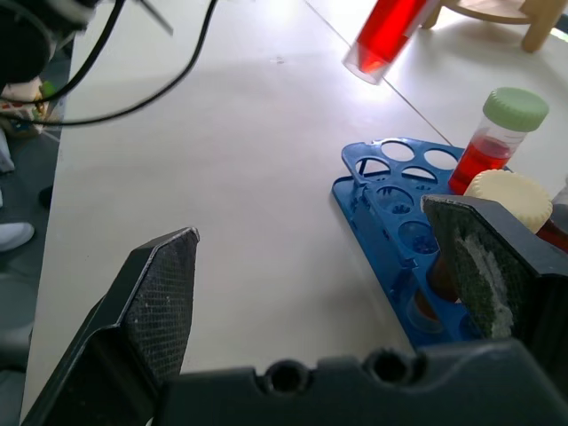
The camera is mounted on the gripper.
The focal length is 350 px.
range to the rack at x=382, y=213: 247 millimetres
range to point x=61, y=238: 258 millimetres
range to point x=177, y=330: 79 millimetres
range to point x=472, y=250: 78 millimetres
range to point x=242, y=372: 54 millimetres
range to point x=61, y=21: 225 millimetres
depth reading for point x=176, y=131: 352 millimetres
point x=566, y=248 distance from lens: 172 millimetres
